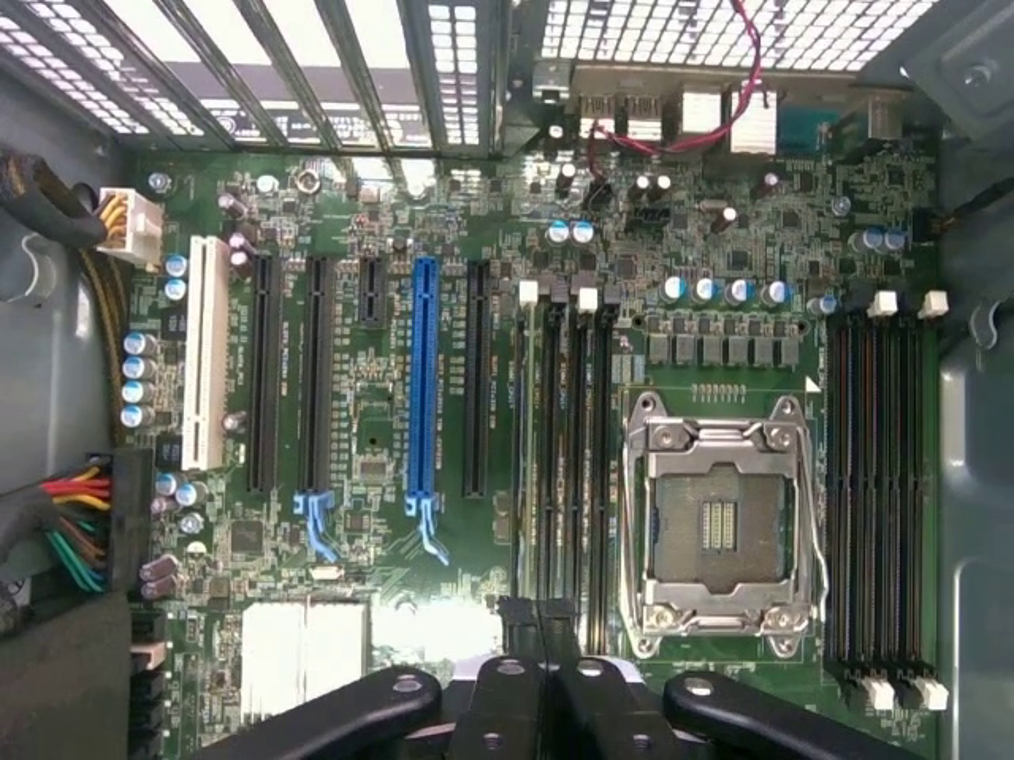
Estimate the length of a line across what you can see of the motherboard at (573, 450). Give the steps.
Physical size ≈ 30.5 cm
Edge pixels: (154, 450), (935, 450)
Apparent size = 935 - 154 = 781 px
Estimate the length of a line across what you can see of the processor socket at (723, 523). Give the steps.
Physical size ≈ 8.2 cm
Edge pixels: (723, 420), (723, 634)
Apparent size = 634 - 420 = 214 px
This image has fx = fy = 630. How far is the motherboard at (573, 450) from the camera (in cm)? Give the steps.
Distance = focal length * physical size / apparent size = 630 * 30.5 / 781 = 24.6 cm
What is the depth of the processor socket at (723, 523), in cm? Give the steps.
Distance = focal length * physical size / apparent size = 630 * 8.2 / 214 = 24.1 cm
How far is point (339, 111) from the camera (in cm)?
21.2
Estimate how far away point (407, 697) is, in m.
0.087
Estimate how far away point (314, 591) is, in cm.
23.9
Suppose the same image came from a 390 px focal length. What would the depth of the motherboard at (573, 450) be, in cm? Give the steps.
Distance = focal length * physical size / apparent size = 390 * 30.5 / 781 = 15.2 cm
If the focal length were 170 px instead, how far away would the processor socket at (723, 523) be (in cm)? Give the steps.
Distance = focal length * physical size / apparent size = 170 * 8.2 / 214 = 6.5 cm
